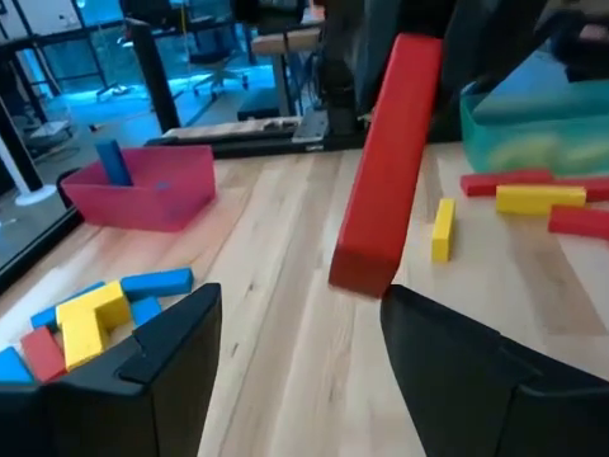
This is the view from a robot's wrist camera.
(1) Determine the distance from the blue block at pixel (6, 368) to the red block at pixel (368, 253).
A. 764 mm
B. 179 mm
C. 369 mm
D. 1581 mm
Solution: C. 369 mm
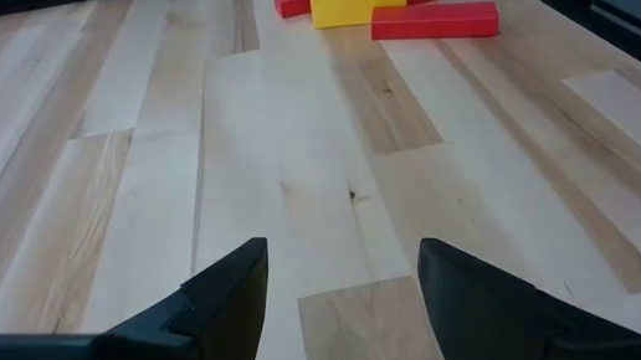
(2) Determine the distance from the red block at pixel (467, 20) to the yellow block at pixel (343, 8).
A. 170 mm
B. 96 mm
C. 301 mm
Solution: B. 96 mm
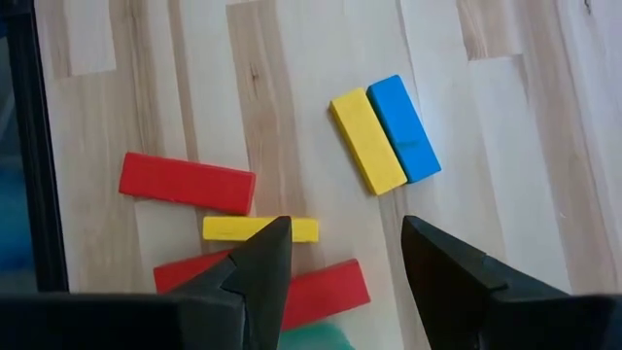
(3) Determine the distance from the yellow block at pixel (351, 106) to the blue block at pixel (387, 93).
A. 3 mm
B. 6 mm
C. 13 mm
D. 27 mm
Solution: D. 27 mm
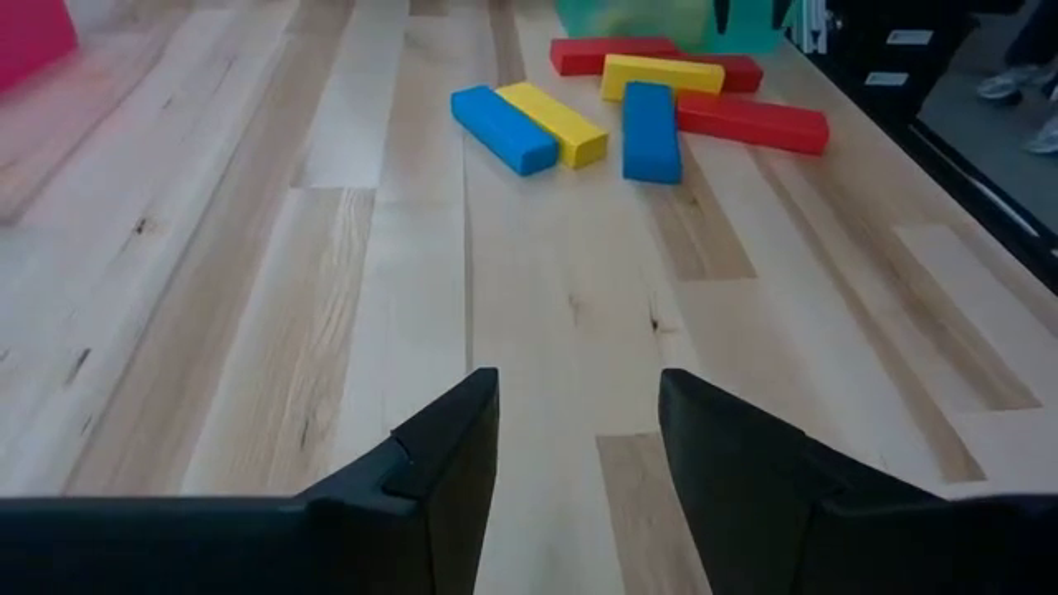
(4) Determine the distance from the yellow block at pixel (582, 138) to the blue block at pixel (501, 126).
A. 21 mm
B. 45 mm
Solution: B. 45 mm
